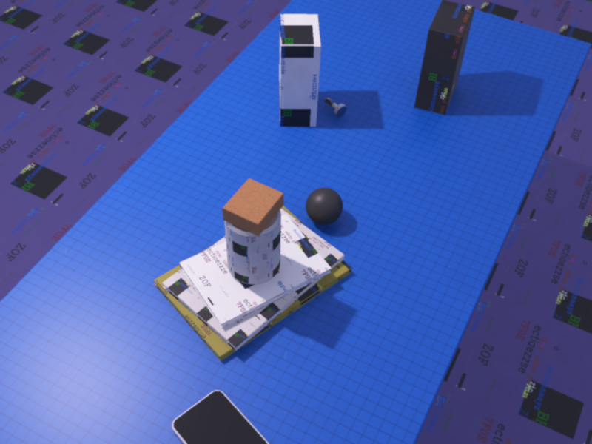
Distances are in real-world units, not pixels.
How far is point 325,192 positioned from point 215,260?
196mm

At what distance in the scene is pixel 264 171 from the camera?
121.4 centimetres

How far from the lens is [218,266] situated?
3.417 ft

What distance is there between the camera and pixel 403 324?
1025 mm

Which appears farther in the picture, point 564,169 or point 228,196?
point 564,169

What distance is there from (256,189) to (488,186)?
1.444ft

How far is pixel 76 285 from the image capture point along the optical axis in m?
1.055

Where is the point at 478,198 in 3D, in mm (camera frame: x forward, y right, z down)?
(1186, 291, -37)

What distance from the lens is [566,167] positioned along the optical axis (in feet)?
7.842

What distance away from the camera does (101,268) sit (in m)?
1.075

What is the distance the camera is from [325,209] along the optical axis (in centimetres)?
110.0

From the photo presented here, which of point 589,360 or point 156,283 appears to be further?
point 589,360

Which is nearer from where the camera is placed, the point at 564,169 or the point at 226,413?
the point at 226,413

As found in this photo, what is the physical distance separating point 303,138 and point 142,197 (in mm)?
292

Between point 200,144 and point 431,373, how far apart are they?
547mm

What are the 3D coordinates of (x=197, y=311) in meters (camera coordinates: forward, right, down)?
(1.004, -0.133, 0.121)

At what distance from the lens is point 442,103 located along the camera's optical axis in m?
1.300
